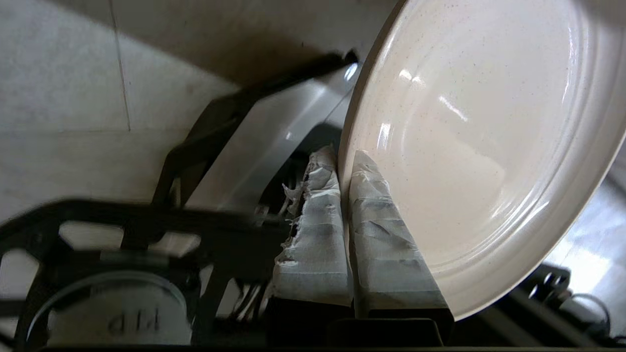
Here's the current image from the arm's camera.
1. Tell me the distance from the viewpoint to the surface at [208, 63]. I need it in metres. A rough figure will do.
0.61 metres
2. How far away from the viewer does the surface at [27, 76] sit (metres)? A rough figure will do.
0.51 metres
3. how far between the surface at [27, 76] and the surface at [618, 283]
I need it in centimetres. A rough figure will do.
308 centimetres
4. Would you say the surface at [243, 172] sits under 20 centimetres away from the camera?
No
